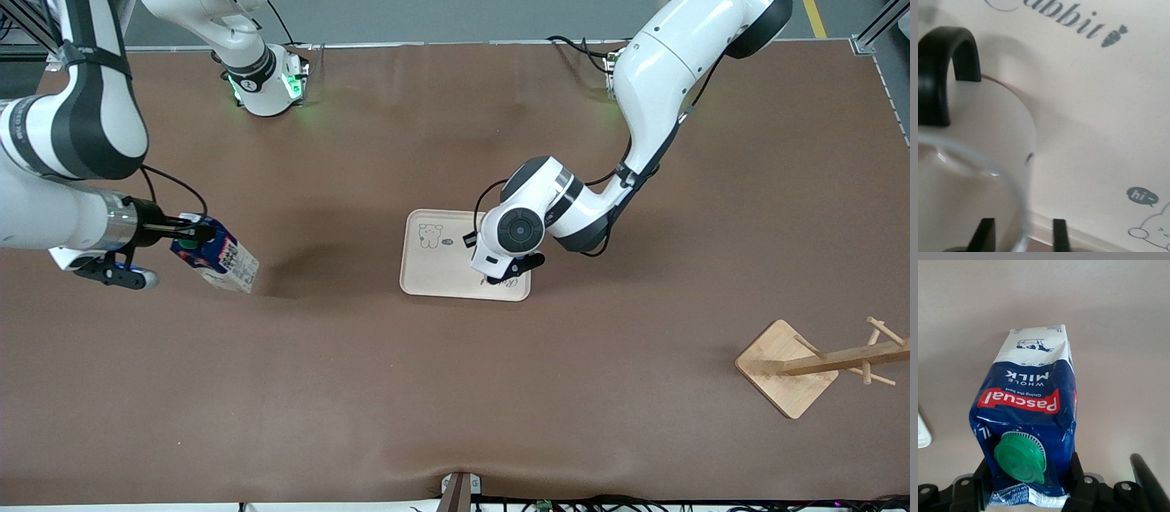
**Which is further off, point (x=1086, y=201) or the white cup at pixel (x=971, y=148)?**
That's point (x=1086, y=201).

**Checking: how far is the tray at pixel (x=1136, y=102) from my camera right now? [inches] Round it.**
It's roughly 8 in from the lens.

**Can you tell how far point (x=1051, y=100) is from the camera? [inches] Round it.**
I'd say 8 in.

